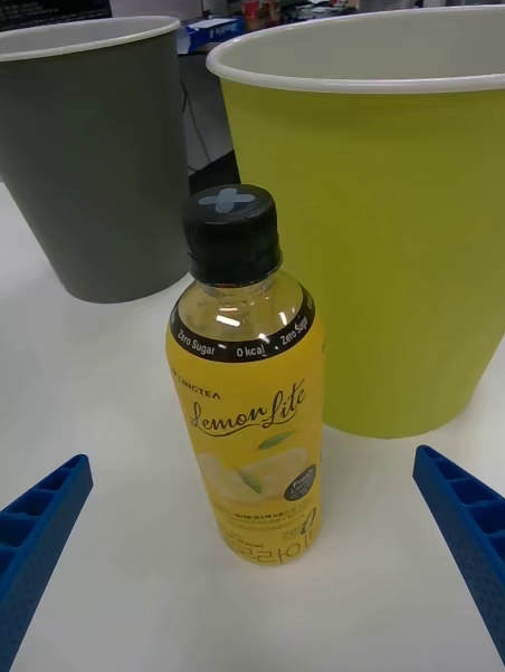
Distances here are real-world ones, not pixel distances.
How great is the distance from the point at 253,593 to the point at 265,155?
23.1cm

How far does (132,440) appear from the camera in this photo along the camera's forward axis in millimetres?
331

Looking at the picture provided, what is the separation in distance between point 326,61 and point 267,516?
289mm

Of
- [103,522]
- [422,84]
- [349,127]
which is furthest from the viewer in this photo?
[103,522]

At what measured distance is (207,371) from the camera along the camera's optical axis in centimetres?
15.1

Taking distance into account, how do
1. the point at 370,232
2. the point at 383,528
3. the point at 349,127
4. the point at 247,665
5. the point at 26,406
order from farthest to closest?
1. the point at 26,406
2. the point at 383,528
3. the point at 247,665
4. the point at 370,232
5. the point at 349,127

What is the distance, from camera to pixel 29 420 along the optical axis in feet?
1.164

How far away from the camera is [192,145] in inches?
97.12

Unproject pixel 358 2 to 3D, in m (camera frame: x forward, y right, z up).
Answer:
(2.332, 0.567, 1.794)

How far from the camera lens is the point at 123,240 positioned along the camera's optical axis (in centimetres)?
42.0

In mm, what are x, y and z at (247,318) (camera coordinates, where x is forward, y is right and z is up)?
(148, -2, 6)

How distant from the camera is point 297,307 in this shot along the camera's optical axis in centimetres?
15.5

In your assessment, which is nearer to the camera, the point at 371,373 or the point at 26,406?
the point at 371,373

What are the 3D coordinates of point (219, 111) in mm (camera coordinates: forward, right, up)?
(2533, -191, 1305)

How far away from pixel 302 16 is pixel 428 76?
2.339 meters

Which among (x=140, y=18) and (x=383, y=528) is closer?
(x=383, y=528)

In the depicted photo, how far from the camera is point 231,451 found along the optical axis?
0.577 ft

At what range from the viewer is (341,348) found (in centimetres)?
25.8

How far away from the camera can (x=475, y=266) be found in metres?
0.203

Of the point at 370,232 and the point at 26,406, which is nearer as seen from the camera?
the point at 370,232

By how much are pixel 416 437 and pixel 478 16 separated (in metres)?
0.274

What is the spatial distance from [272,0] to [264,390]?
2.526 metres

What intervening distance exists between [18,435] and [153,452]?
0.114 m
